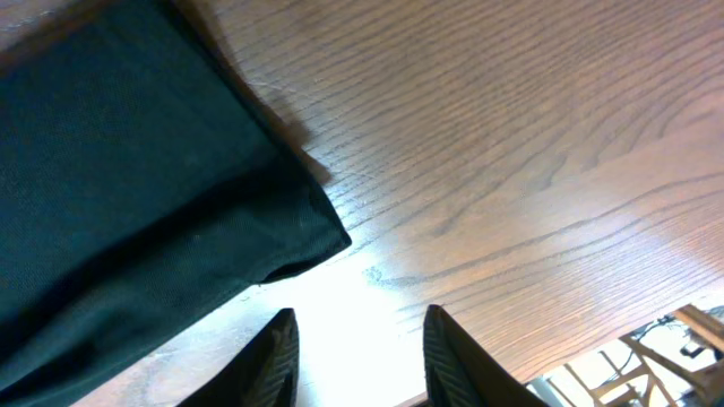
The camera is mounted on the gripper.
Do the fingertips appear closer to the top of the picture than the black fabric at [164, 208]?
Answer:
no
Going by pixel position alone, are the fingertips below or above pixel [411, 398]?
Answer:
above
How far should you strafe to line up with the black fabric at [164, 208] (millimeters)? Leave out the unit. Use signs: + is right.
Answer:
-89
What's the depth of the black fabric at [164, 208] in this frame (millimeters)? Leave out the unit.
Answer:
167
